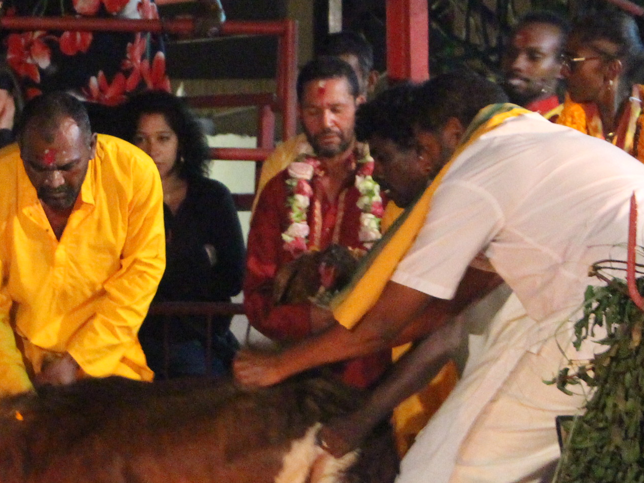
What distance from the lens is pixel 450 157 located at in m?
6.89

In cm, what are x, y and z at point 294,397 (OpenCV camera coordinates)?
(-10, 57, 684)

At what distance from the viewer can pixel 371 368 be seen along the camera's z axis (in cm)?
763

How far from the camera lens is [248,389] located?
680 cm

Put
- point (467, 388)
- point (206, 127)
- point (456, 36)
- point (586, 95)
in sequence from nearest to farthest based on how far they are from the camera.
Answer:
point (467, 388)
point (586, 95)
point (206, 127)
point (456, 36)

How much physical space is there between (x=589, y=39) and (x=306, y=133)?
1248mm

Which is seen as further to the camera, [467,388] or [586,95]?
[586,95]

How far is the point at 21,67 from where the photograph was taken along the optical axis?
9.14 metres

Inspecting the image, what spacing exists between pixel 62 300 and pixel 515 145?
211 centimetres

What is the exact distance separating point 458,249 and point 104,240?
1844mm

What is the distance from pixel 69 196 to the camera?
7514 millimetres

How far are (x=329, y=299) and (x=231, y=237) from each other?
150cm

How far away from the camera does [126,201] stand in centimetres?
770

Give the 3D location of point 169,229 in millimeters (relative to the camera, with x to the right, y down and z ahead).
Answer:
(-706, -58, 8636)

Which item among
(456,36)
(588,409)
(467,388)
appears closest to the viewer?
(588,409)

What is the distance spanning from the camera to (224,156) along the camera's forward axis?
9182 mm

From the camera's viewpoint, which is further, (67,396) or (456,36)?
(456,36)

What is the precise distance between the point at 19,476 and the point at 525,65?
3187mm

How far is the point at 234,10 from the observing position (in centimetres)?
1572

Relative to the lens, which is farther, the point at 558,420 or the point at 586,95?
the point at 586,95

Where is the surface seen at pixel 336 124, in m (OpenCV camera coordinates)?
(0.06, -0.49, 7.94)

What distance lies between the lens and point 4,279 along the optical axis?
25.0ft

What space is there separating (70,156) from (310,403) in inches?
56.5
